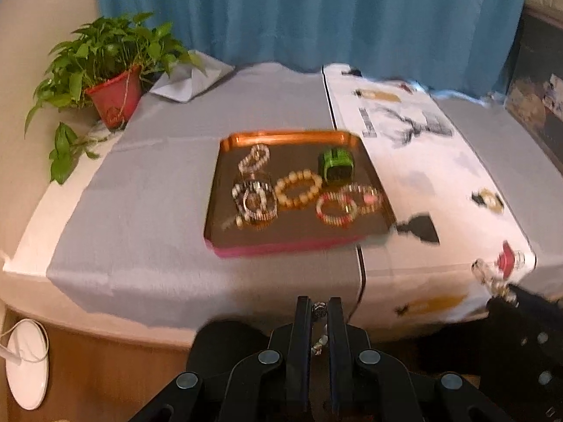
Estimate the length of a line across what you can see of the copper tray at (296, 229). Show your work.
Actual size: about 25.7 cm
Edges: (210, 197), (380, 182)
Apparent size = sqrt((380 - 210)^2 + (197 - 182)^2) = 171 px
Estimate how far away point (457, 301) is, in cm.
39.1
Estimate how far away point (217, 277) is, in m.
0.300
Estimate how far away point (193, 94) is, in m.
0.558
